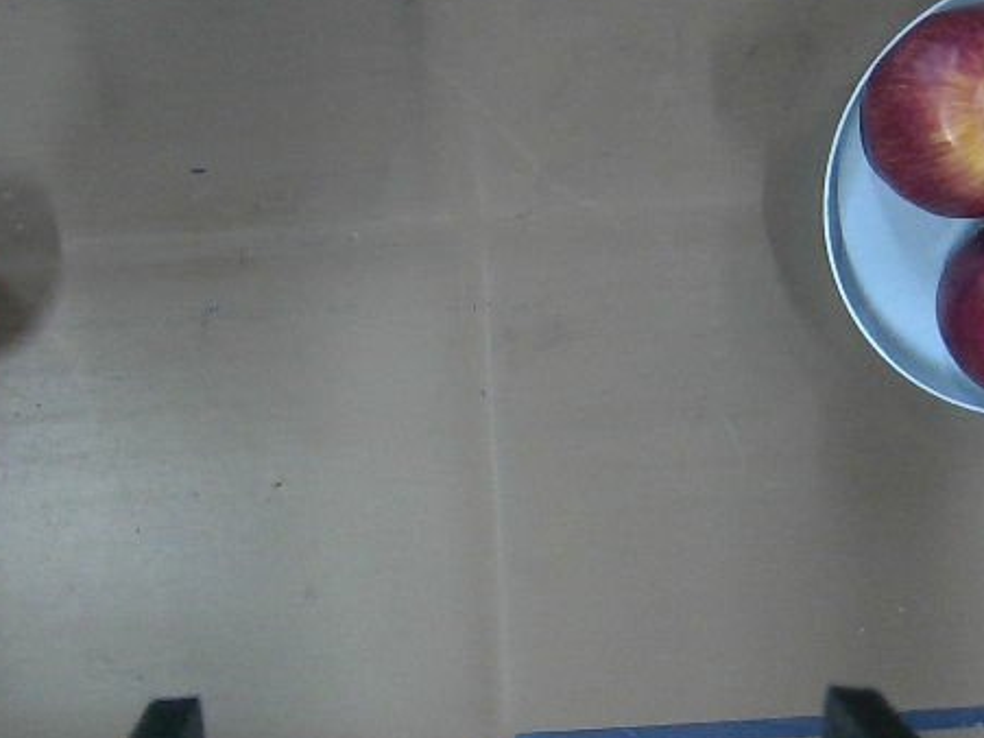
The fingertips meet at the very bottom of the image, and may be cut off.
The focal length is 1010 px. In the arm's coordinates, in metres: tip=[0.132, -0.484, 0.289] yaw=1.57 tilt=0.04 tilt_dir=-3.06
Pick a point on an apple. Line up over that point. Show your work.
Apple: pixel (978, 105)
Spot straight below the gripper: (468, 446)
Offset right in the picture ≈ 0.181 m
Offset up in the picture ≈ 0.131 m
Picture right, in the arm's axes = (cos(yaw), sin(yaw)) = (cos(1.57), sin(1.57)) = (0.001, 1.000)
Picture up, in the arm's axes = (-sin(yaw), cos(yaw)) = (-1.000, 0.001)
Move = offset right × picture right + offset up × picture up = 0.181 × (0.001, 1.000) + 0.131 × (-1.000, 0.001) = (-0.131, 0.181) m
New position = tip + move = (0.132, -0.484) + (-0.131, 0.181) = (0.001, -0.303) m
Distance to move = √((-0.131)² + 0.181²) = 0.223 m
Lined up already (within 0.02 m)? 0.223 ≥ 0.02, so no
